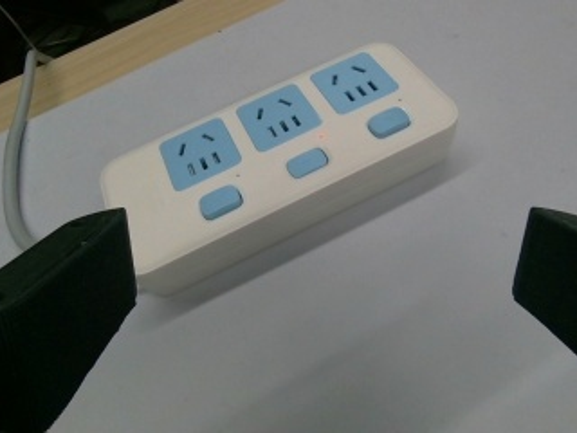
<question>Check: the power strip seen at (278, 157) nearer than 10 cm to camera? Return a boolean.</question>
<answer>False</answer>
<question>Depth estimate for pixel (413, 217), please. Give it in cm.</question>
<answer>18.4 cm.</answer>
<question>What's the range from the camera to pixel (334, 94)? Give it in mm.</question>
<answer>192 mm.</answer>
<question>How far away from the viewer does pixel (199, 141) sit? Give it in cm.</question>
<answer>19.1 cm.</answer>
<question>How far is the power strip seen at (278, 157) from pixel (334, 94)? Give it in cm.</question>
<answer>4.5 cm.</answer>
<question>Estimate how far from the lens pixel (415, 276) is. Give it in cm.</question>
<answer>16.9 cm.</answer>
